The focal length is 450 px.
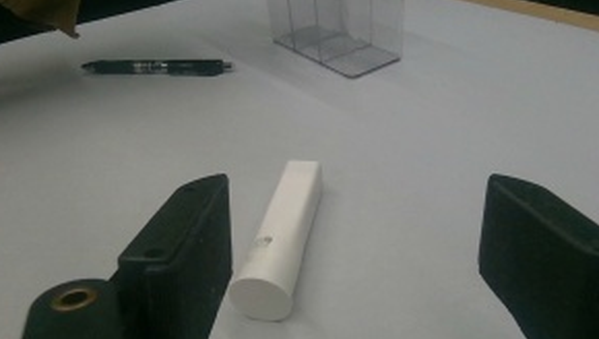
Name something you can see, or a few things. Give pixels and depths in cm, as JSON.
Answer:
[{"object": "short white cylinder", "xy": [277, 240], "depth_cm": 19.3}]

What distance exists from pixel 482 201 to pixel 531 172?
0.136 ft

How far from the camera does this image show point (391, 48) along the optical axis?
1.247ft

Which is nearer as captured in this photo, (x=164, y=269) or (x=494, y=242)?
(x=164, y=269)

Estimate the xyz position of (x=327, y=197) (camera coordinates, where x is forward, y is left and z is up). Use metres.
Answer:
(0.250, -0.016, -0.016)

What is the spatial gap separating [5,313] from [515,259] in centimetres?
21.9

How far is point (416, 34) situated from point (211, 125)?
0.23 meters

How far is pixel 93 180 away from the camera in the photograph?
11.15 inches

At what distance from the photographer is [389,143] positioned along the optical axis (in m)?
0.29

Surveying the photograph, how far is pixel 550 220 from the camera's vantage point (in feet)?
0.25

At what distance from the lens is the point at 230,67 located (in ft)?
1.31

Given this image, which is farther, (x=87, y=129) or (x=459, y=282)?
(x=87, y=129)

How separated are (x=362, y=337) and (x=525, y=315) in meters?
0.10

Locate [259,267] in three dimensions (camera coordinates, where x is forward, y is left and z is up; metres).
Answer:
(0.181, 0.016, -0.040)

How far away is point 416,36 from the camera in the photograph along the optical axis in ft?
1.41

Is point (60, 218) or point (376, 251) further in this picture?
point (60, 218)

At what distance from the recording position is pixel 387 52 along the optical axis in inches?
15.06

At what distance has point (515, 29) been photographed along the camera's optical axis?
419mm
